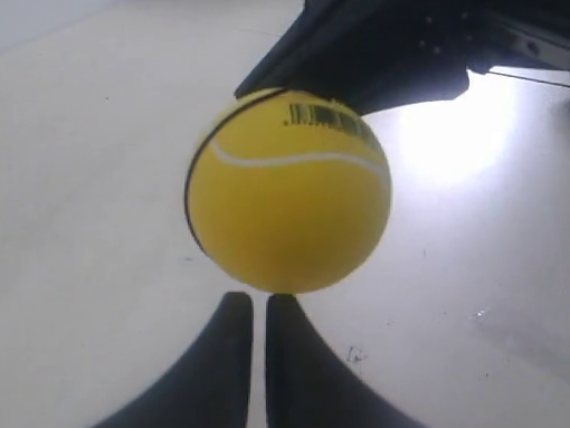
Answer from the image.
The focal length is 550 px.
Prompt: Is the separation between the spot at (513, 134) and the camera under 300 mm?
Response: No

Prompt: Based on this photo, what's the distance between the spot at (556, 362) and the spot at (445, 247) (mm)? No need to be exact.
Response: 105 mm

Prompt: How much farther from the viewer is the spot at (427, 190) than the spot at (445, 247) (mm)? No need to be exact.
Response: 62 mm

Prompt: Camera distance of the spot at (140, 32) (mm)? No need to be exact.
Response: 740 mm

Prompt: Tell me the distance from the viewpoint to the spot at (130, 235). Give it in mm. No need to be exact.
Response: 381 mm

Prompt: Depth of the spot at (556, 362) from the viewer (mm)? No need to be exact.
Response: 316 mm

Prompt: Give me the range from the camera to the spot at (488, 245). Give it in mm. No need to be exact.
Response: 401 mm

